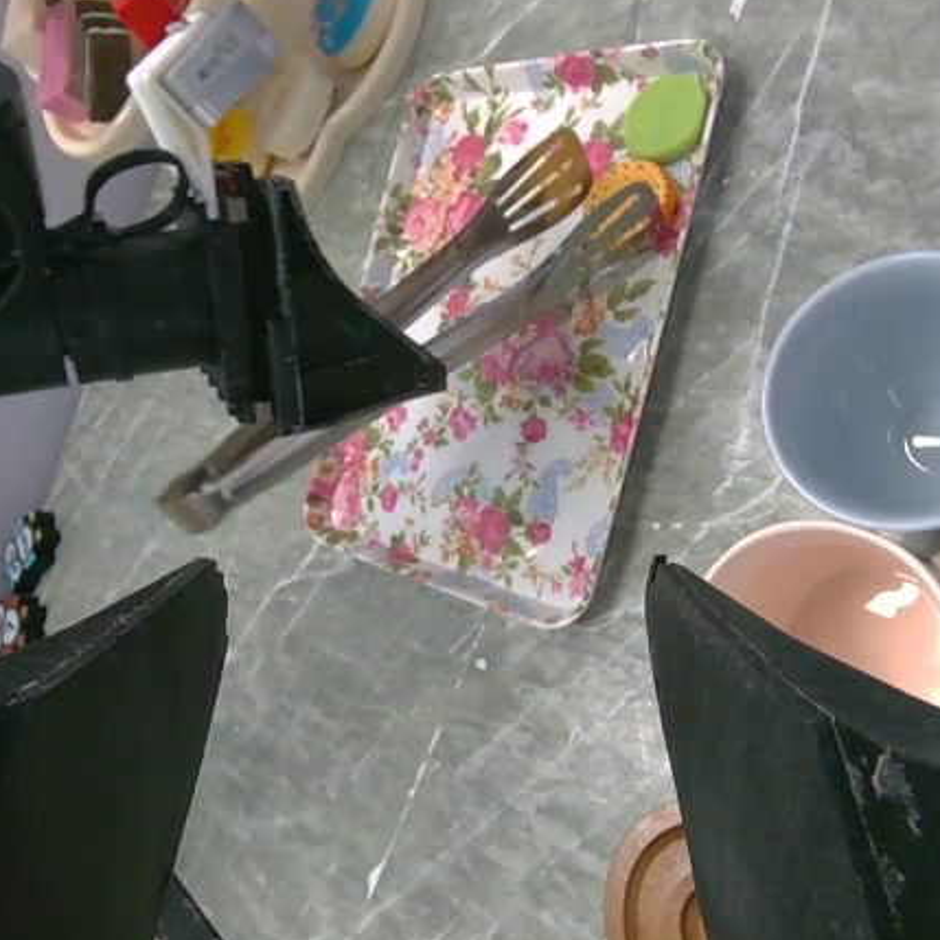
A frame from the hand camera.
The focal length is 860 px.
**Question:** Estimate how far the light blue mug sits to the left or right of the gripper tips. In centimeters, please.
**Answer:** 16.8 right

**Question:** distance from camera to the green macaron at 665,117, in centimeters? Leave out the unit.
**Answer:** 42.6

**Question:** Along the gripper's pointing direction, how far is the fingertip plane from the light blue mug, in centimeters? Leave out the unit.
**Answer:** 14.0

